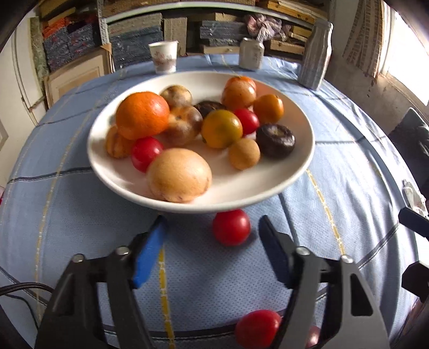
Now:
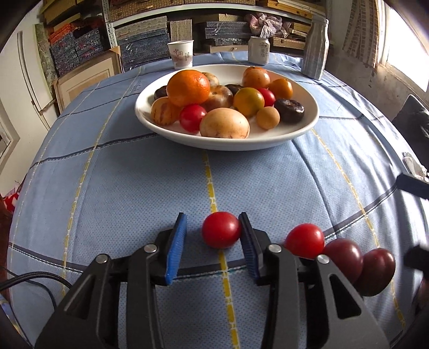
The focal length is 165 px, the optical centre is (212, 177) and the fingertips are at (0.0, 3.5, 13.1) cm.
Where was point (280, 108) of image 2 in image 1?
[263, 140]
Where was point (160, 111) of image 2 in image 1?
[111, 143]
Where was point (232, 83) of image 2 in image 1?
[209, 98]
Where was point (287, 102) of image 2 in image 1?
[273, 130]
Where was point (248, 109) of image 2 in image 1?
[219, 141]
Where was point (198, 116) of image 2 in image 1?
[149, 154]
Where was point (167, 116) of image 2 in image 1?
[120, 149]
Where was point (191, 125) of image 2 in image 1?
[140, 166]
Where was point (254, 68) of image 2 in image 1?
[239, 78]
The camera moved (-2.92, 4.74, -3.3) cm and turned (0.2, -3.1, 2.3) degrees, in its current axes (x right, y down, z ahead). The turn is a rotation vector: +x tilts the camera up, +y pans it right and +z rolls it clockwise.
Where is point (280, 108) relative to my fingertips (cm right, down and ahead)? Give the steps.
In image 1: (263, 140)
Lens distortion: too large to triangulate
Depth by eye ≈ 17.7 cm
Right of the camera ≈ 8.4 cm
Down from the camera ≈ -8.4 cm
From the fingertips = (right, down, depth) − fingertips = (8.4, -8.4, 17.7) − (0.0, 3.5, 13.1) = (8.4, -11.9, 4.6) cm
If I closed now, would that point be between the fingertips? no
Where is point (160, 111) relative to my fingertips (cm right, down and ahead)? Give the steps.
In image 1: (111, 143)
Lens distortion: too large to triangulate
Depth by eye ≈ 17.1 cm
Right of the camera ≈ -5.9 cm
Down from the camera ≈ -7.4 cm
From the fingertips = (right, down, depth) − fingertips = (-5.9, -7.4, 17.1) − (0.0, 3.5, 13.1) = (-5.9, -10.9, 4.0) cm
If I closed now, would that point be between the fingertips? no
